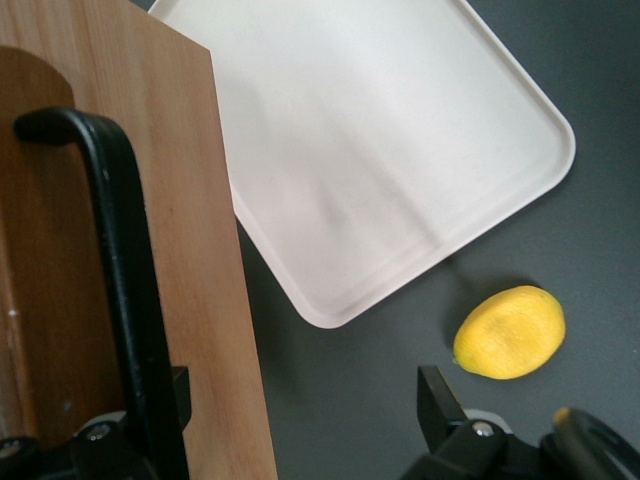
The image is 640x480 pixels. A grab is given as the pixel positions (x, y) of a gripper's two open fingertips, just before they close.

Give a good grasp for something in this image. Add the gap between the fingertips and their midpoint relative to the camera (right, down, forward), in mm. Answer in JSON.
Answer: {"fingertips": [[459, 299], [559, 358]], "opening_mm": 84, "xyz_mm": [144, 69, 302]}

